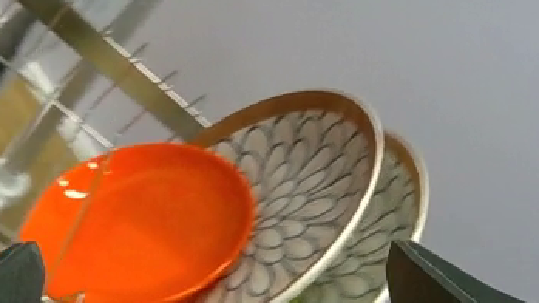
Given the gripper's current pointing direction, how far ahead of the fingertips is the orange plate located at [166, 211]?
16.3 centimeters.
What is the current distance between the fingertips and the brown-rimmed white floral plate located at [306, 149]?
approx 26.6 centimeters
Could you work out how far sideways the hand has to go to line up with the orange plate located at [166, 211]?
Best guess: 4.0 centimeters left.
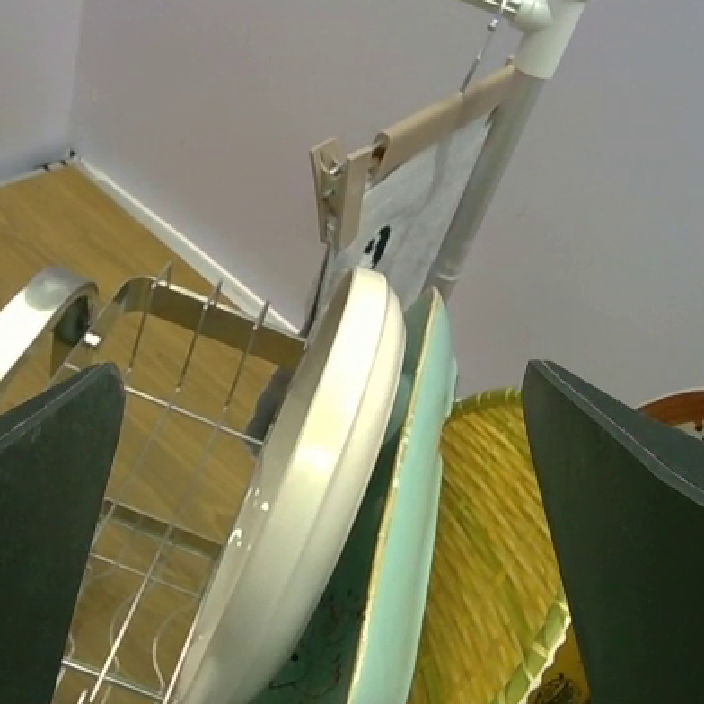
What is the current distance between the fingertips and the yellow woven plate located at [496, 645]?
approx 16.3 centimeters
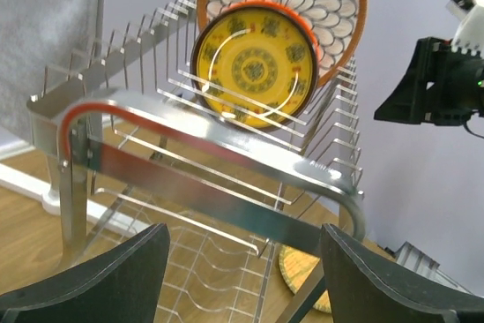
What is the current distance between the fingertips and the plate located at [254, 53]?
approx 32.3 centimeters
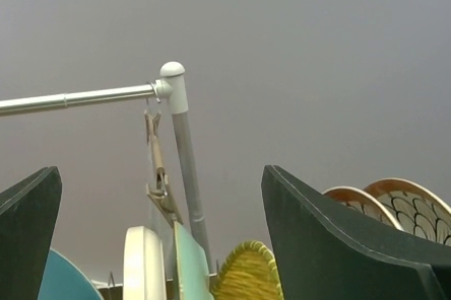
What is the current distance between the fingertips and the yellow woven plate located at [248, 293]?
approx 24.7 centimeters
